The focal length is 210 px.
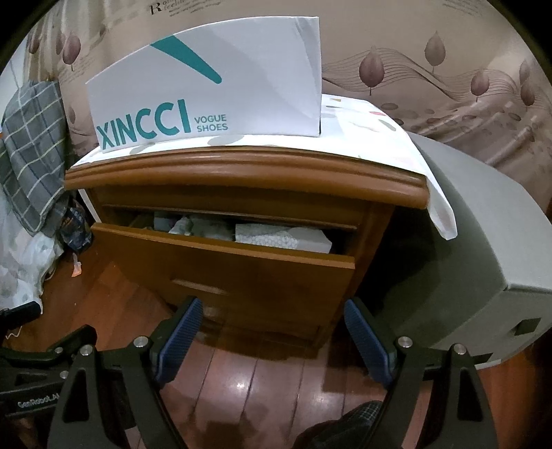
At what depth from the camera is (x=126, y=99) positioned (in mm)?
157

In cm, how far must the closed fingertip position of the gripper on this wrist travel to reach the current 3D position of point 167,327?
6.8

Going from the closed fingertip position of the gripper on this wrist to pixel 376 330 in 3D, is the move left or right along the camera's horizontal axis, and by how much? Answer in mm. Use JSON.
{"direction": "right", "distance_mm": 45}

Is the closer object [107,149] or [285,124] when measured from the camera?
[285,124]

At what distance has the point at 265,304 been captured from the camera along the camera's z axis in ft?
0.983

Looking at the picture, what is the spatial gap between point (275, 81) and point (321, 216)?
136 mm

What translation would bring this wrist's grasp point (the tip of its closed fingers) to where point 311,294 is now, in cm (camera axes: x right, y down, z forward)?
(4.7, 3.4, 12.5)

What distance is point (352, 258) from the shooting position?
0.687 feet

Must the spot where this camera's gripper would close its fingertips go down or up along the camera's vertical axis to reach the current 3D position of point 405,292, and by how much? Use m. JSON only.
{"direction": "down", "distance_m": 0.052}

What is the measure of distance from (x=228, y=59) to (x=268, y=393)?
0.585 meters

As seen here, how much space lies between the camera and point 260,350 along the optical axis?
1.599 feet

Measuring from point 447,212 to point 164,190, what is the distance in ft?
0.976

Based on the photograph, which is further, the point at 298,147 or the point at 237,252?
the point at 237,252

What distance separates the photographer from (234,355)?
0.478 m

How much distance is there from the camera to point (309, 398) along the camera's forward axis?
0.391 meters

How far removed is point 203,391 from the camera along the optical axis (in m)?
0.403

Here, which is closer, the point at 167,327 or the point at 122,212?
the point at 167,327

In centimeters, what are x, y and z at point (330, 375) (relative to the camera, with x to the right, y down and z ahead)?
(14.4, 33.7, 42.9)

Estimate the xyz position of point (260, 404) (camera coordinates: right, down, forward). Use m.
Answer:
(-0.026, 0.388, 0.385)

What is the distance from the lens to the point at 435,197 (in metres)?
0.138

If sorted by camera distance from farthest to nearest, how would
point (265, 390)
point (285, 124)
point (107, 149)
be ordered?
point (265, 390) > point (107, 149) > point (285, 124)

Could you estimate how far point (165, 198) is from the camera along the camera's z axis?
23.0 centimetres

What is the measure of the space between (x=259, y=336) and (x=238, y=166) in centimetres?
47.6

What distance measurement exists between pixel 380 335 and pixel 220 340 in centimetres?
52.3

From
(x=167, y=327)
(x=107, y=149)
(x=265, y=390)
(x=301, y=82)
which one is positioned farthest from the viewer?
(x=265, y=390)

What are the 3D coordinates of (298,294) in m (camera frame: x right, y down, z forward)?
(0.034, 0.071, 0.261)

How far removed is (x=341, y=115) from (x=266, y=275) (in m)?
0.240
